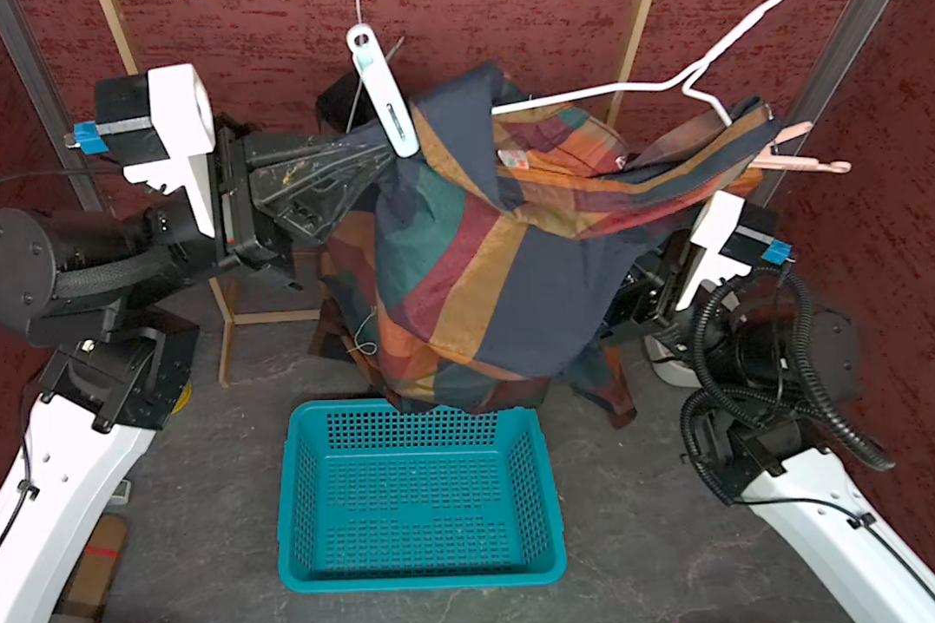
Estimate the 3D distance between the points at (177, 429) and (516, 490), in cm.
53.4
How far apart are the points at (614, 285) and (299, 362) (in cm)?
66.5
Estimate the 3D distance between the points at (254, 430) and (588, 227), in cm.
71.8
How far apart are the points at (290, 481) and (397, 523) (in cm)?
17.4
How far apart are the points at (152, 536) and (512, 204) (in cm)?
76.0
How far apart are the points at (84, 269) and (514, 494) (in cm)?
73.3
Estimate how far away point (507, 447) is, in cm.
93.8
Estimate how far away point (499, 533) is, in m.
0.89
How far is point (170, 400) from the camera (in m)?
0.42
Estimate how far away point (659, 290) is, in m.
0.49
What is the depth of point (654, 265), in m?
0.48
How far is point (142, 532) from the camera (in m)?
0.89
